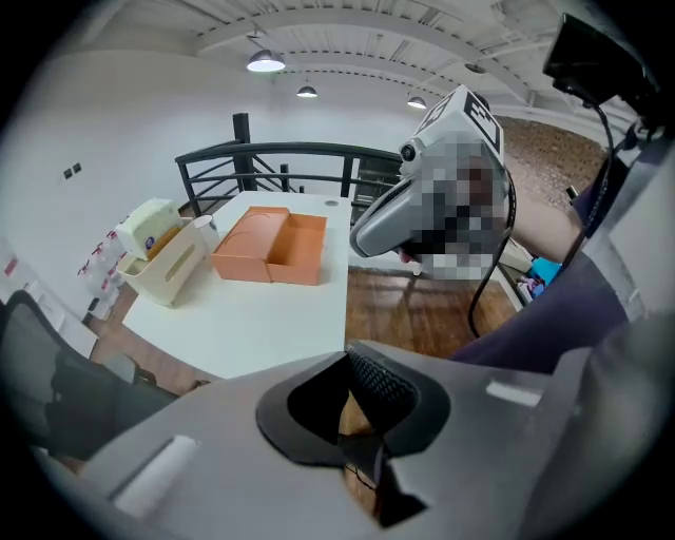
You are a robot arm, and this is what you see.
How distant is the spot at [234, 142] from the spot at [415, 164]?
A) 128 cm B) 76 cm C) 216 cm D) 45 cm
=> C
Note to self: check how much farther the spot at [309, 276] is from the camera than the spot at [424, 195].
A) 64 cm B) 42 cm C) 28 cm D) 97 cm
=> C
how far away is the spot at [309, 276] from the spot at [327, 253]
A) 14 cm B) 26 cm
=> A
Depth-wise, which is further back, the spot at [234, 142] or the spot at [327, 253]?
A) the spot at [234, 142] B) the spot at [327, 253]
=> A
